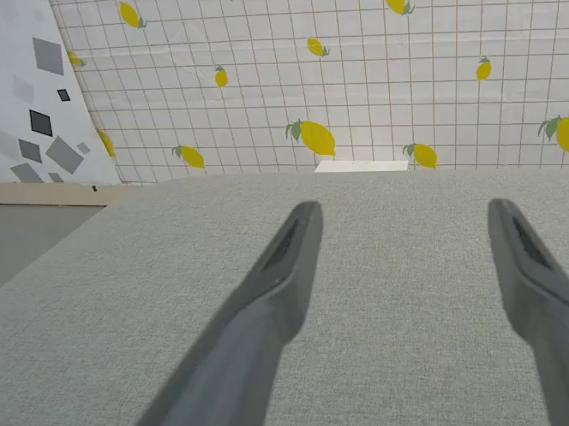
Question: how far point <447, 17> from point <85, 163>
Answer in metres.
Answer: Roughly 1.055 metres

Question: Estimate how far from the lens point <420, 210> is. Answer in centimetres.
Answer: Roughly 37.1 centimetres

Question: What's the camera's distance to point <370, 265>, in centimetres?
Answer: Roughly 31.7 centimetres

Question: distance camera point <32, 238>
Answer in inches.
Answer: Roughly 52.5 inches

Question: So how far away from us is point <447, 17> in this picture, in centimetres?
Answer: Roughly 77.5 centimetres

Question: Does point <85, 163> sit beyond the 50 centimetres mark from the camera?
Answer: Yep

